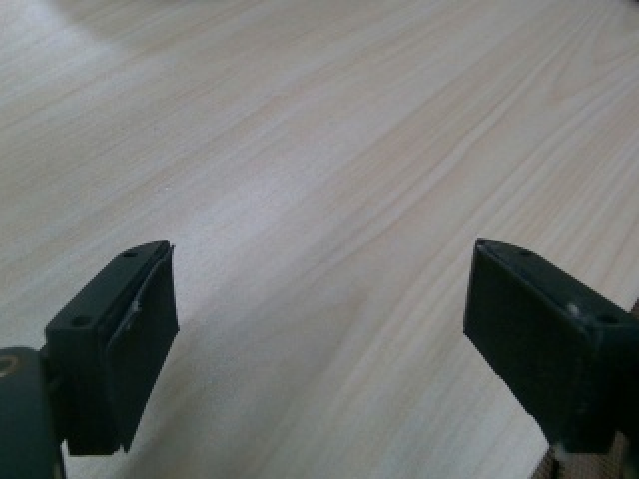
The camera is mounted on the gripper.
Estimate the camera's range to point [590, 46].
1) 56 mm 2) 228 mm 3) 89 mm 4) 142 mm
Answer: 2) 228 mm
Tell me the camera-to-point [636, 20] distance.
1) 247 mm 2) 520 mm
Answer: 1) 247 mm
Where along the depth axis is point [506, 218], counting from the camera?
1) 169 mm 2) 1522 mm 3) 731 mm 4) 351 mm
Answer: 1) 169 mm
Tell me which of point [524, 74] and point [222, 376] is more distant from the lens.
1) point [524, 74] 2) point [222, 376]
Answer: 1) point [524, 74]
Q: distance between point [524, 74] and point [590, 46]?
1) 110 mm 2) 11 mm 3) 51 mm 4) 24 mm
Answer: 3) 51 mm
